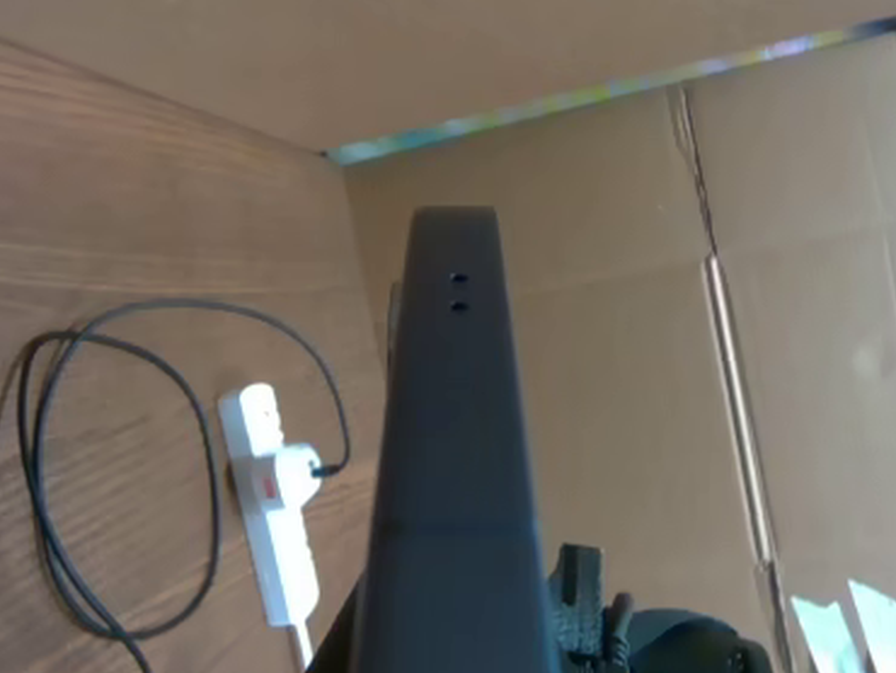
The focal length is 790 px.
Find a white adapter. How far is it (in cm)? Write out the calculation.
Location: (274, 466)
Edge pixels: (256, 386), (310, 610)
Size in the image = √((310 - 256)² + (610 - 386)²) = 230 px
Real size ≈ 20.3 cm
Depth = focal length · real size / size in the image = 790 · 20.3 / 230 = 69.7 cm
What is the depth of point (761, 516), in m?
0.95
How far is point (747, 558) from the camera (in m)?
0.96
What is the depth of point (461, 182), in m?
1.00
